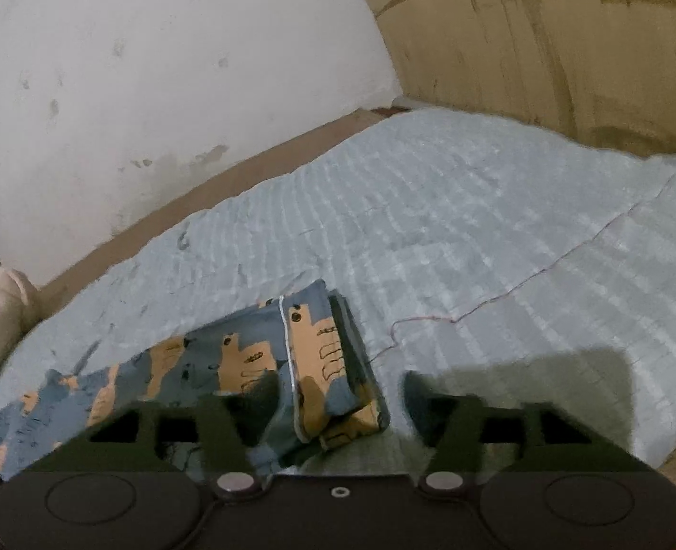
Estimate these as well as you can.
### Find the distance between the white wall at [146, 84] and the pants at [318, 346]. Report lengths in inches. Tell me briefly.
~58.1 in

### Tell me if the white wall at [146, 84] is beyond 22 in from the camera.
yep

### I'd like the distance from the camera to the pants at [318, 346]. Report lengths in inches. Tell me briefly.
Approximately 7.6 in.

